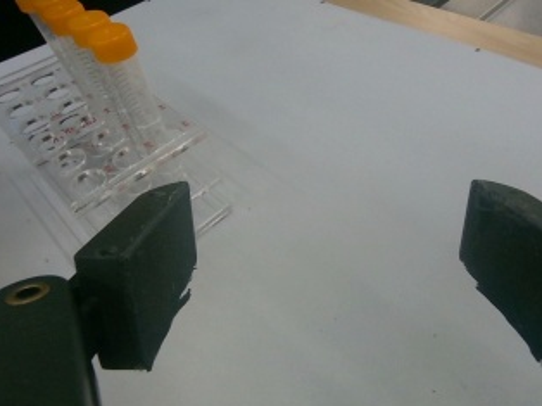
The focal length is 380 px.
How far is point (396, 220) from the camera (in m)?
0.248
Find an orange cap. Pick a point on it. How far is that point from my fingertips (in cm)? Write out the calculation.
Where the fingertips would meet: at (331, 229), depth ≈ 11.2 cm
Orange cap: at (113, 44), depth ≈ 17.8 cm
Forward = object depth - fingertip depth = 17.8 - 11.2 = 6.6 cm
Right of the fingertips ≈ -9.9 cm
Down from the fingertips ≈ -8.4 cm
Total distance = √(forward² + right² + down²) = √(6.6² + (-9.9)² + (-8.4)²) = 14.6 cm
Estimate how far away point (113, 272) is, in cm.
6.7
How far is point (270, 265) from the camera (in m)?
0.233
